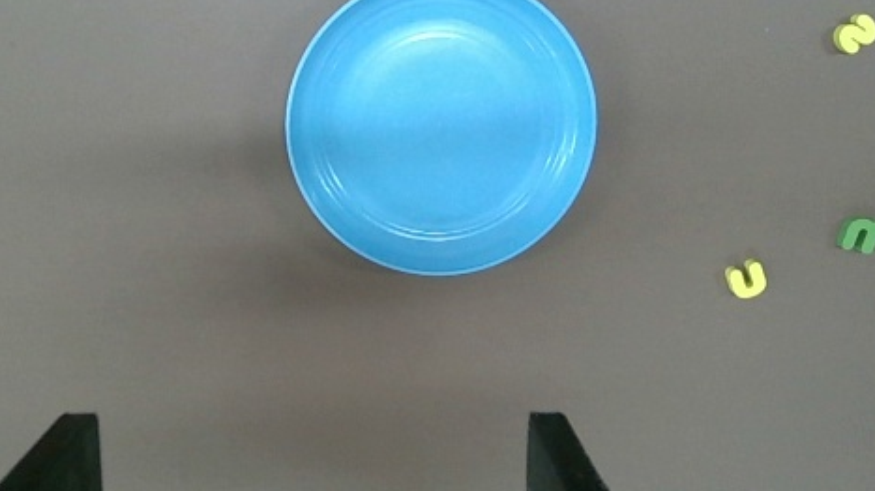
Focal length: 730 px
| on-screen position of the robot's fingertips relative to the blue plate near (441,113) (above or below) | below |
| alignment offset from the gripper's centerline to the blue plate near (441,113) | 62 mm right, 61 mm up |
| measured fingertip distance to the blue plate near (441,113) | 331 mm |
